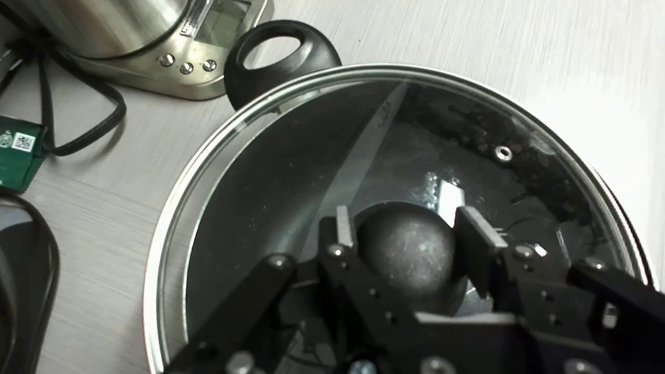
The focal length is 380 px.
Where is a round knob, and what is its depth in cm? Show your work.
Location: (408, 254)
Edges: (367, 209), (464, 295)
Size in pixels = sqrt((464 - 367)^2 + (295 - 209)^2) = 130 px
Real size: about 5.3 cm
Distance from the camera = focal length * real size / size in pixels = 380 * 5.3 / 130 = 15.5 cm
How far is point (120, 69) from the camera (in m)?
0.38
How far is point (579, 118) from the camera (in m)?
0.34
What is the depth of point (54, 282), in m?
0.33
